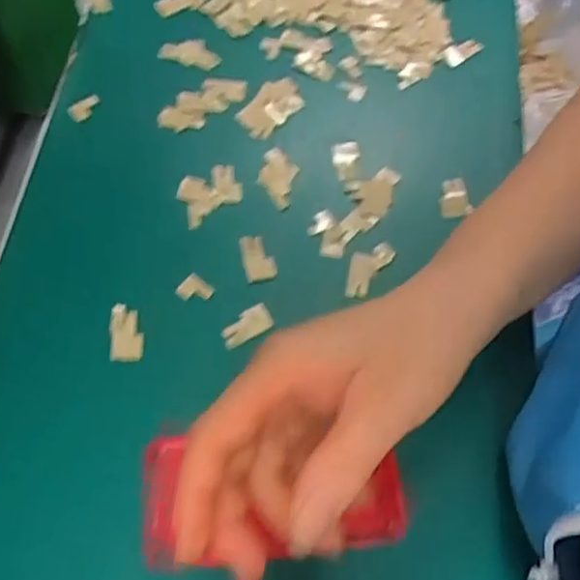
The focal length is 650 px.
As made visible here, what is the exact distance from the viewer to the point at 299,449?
0.256 m

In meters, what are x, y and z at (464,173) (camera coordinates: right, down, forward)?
(0.112, -0.074, 0.426)

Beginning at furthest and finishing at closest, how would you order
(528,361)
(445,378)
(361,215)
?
(361,215) > (528,361) > (445,378)

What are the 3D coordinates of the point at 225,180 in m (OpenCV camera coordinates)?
(-0.040, -0.068, 0.409)

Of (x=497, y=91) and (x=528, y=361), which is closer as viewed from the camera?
(x=528, y=361)

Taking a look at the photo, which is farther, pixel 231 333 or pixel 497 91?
pixel 497 91

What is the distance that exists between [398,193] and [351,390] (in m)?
0.211

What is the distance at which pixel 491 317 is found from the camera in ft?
0.824

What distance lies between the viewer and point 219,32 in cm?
46.9

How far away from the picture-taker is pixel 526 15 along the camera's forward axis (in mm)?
803

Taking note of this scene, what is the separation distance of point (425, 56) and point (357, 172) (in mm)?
110

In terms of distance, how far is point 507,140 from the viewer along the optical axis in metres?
0.425

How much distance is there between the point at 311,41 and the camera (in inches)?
18.21

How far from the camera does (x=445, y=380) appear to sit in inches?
9.30

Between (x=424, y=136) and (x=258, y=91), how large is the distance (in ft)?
0.374

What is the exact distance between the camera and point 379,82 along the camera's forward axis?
1.460 ft

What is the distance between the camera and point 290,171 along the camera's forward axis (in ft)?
1.349

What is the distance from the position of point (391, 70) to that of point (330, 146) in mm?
78

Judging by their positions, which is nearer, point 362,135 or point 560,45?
point 362,135

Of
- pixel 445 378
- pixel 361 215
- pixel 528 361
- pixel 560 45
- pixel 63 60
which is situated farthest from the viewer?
pixel 560 45

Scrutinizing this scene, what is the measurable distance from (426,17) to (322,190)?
0.546 feet

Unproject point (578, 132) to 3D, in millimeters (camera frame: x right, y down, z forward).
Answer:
(131, -71, 304)

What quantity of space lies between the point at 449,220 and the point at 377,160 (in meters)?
0.062
